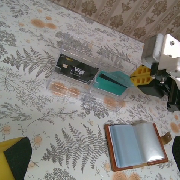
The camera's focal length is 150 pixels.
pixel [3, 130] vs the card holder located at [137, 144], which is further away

card holder located at [137, 144]

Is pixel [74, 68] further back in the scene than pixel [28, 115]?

yes

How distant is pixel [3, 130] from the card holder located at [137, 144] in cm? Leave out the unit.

29.5

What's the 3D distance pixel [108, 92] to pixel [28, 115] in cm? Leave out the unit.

20.2

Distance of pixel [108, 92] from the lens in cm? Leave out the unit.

39.3

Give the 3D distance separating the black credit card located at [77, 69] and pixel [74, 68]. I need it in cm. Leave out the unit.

0.6

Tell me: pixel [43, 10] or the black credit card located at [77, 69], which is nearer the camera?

black credit card located at [77, 69]

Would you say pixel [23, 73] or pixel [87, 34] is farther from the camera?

pixel [87, 34]

